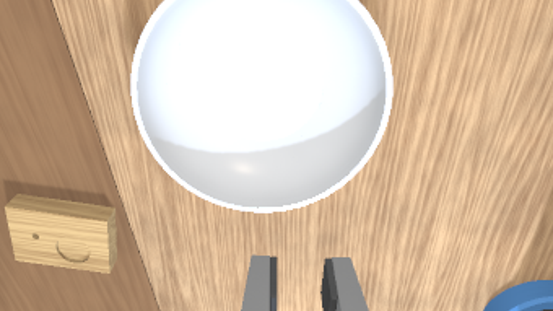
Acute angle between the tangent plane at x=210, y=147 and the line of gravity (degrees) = 58
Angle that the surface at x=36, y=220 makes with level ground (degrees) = 1
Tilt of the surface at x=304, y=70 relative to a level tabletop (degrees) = 0
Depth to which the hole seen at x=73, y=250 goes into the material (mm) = 3
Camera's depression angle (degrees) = 63
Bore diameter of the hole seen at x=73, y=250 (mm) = 28
